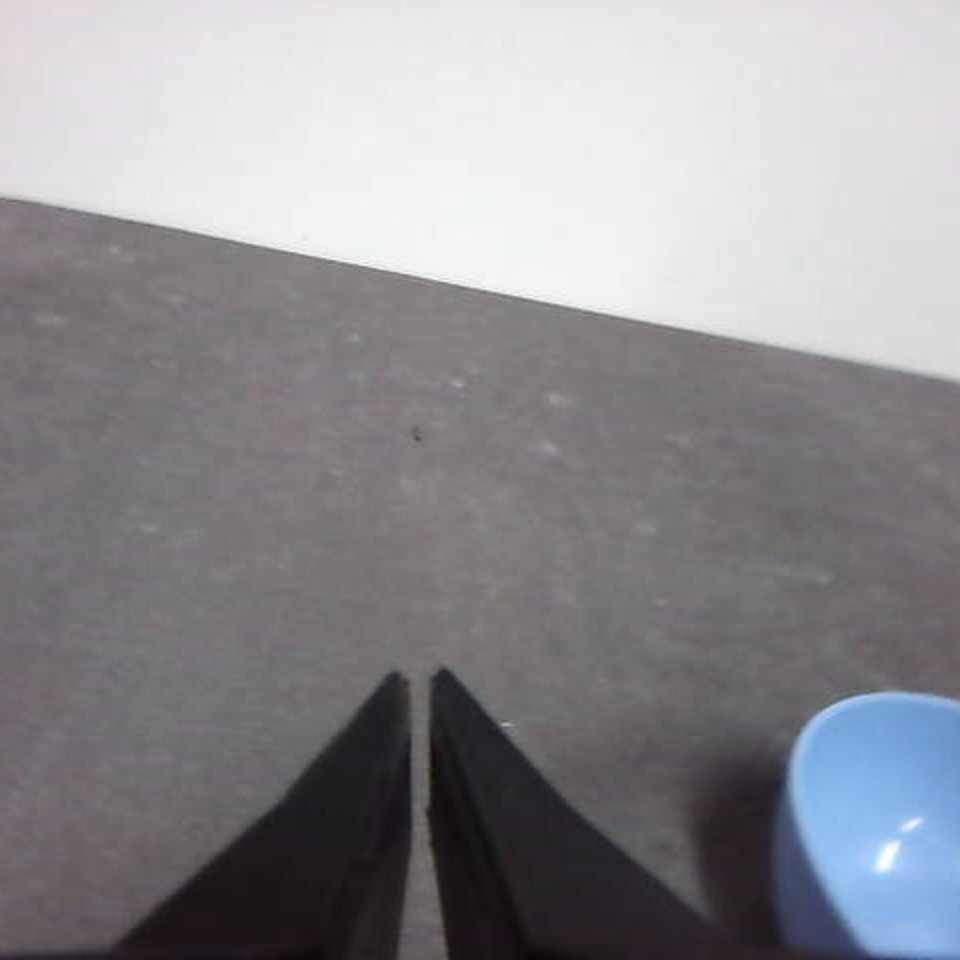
the bowl @ [915, 831] separation from fingertips: 24.1 cm
